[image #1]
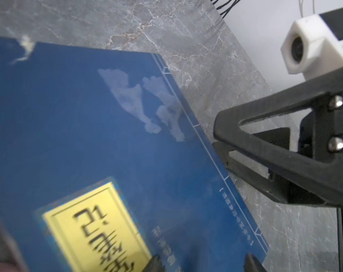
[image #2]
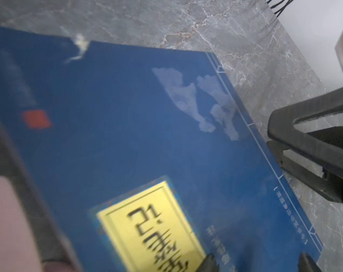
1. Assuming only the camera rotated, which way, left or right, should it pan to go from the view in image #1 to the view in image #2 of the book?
Left.
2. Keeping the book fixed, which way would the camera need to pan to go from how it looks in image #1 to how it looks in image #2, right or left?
Left.
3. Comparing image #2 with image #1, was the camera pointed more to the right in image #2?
No.
